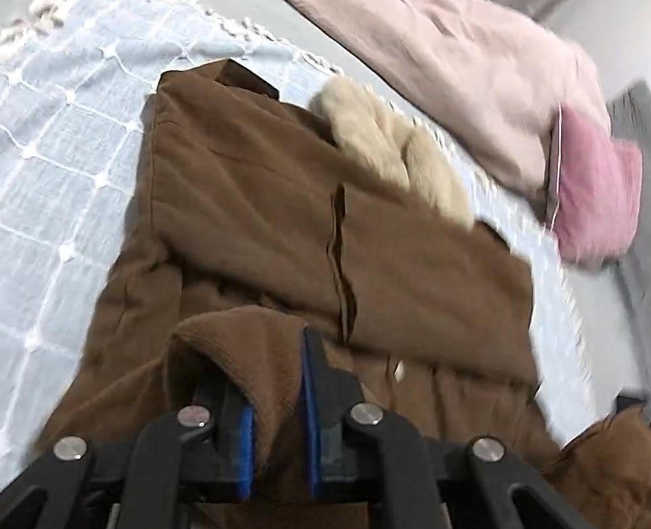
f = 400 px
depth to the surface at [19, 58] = 24.4 cm
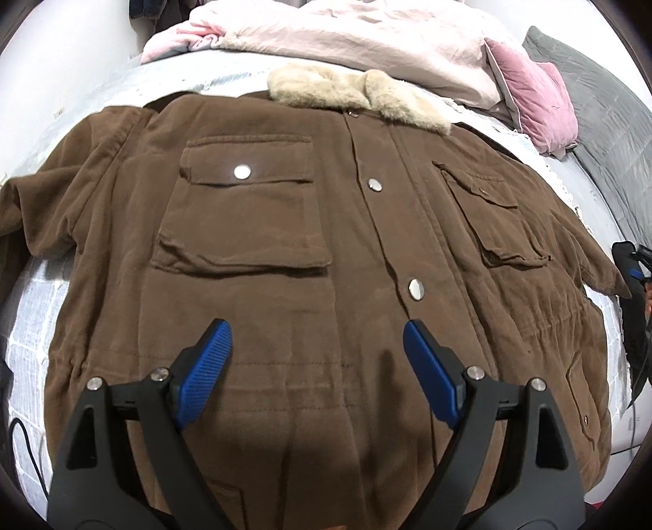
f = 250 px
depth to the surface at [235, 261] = 15.0 cm
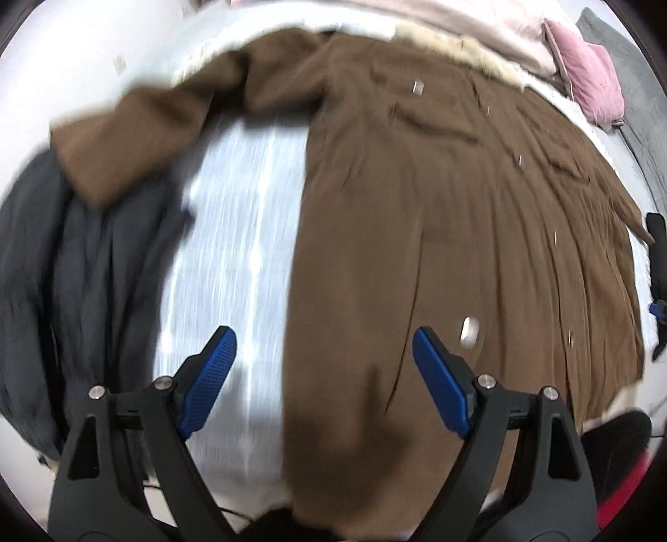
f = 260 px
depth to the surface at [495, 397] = 6.2 cm
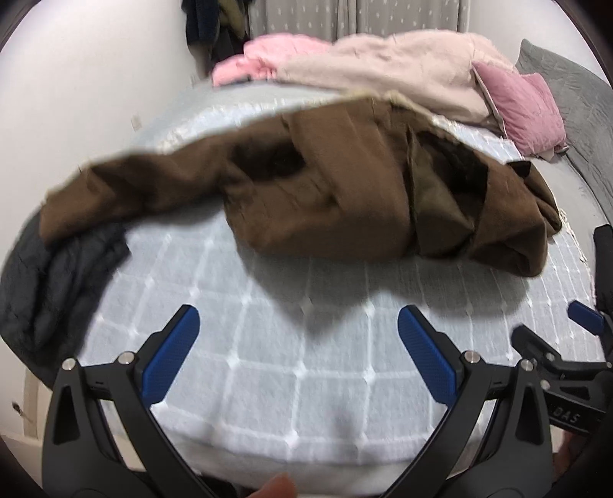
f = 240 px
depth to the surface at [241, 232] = 27.3 cm
